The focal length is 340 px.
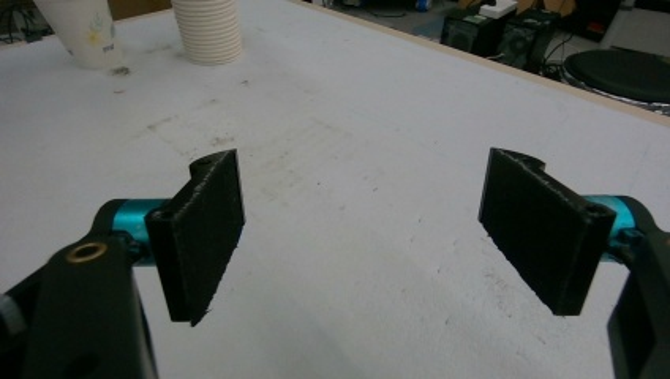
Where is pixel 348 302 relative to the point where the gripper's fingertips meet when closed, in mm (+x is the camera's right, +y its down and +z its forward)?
(-1, 59, 86)

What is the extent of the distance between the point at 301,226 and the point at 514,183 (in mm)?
163

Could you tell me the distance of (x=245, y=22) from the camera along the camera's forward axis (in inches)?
21.23

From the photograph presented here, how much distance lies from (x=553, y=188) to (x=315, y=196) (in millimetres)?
191

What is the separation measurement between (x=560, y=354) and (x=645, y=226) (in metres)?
0.137

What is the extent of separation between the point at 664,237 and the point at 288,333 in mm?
162

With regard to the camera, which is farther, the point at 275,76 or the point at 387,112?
the point at 275,76

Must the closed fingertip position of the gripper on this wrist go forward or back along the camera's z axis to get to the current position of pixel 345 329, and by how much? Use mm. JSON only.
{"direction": "forward", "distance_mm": 74}

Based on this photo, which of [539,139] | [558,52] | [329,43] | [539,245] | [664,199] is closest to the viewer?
[539,245]

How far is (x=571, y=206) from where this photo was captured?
7.5cm

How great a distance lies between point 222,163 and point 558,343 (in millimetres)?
197

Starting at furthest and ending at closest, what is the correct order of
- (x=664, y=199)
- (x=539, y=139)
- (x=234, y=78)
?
(x=234, y=78)
(x=539, y=139)
(x=664, y=199)

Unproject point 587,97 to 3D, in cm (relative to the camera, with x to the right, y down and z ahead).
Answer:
(28.5, -10.4, 38.5)

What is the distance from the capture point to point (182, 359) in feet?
0.573

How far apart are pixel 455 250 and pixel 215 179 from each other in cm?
18.0

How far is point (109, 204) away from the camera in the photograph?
8.4cm

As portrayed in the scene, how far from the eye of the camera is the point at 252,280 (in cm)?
20.8

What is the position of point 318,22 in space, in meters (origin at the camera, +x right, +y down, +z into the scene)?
(-0.026, -0.264, 0.545)

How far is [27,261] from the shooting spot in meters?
0.216

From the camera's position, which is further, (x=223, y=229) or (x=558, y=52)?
(x=558, y=52)

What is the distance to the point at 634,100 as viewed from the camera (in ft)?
2.802

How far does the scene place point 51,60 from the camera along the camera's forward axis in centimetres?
42.9

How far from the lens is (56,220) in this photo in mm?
240

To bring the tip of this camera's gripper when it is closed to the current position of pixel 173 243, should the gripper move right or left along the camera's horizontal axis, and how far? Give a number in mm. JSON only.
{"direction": "left", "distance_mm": 42}

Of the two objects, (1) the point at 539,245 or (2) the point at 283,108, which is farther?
(2) the point at 283,108

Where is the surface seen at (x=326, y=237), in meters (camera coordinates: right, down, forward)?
(-0.006, 0.033, 0.232)

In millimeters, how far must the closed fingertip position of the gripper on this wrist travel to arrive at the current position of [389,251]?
120
